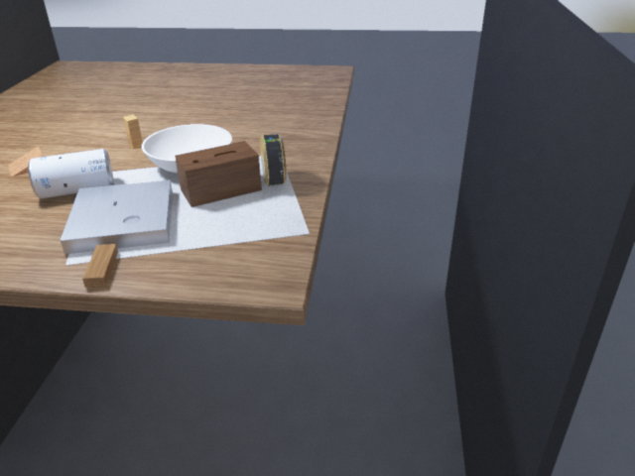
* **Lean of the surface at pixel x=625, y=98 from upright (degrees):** 0
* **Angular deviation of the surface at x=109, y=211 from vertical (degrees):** 89
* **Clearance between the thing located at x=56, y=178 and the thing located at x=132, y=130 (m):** 0.123
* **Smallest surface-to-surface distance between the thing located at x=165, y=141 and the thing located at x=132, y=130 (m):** 0.063
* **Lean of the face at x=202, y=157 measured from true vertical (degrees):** 89
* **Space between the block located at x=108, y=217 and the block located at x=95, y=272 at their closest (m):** 0.008
